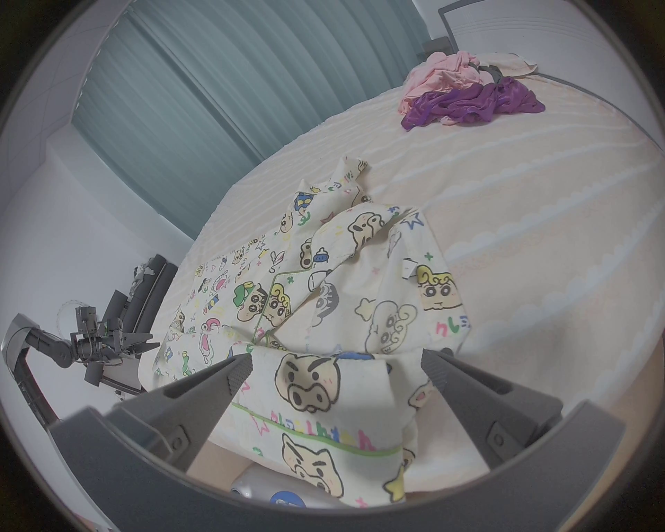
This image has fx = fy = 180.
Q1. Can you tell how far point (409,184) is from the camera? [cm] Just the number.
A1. 22.2

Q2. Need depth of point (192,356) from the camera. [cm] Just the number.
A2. 23.1

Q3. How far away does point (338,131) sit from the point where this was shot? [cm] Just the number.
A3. 60.0

